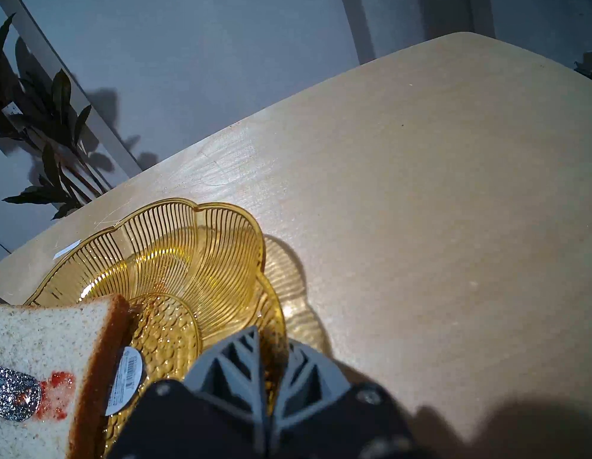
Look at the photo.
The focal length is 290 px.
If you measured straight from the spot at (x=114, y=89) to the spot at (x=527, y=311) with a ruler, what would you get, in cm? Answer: 177.8 cm
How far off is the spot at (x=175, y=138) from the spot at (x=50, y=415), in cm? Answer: 169.3 cm
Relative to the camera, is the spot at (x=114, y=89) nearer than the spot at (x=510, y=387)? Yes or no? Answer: no
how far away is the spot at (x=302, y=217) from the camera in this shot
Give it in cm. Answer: 18.3 cm
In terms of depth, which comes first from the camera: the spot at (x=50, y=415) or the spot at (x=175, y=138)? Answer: the spot at (x=50, y=415)
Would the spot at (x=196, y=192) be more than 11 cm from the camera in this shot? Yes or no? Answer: yes
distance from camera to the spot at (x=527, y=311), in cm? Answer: 10.2 cm
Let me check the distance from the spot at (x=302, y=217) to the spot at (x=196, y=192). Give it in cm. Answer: 12.3 cm
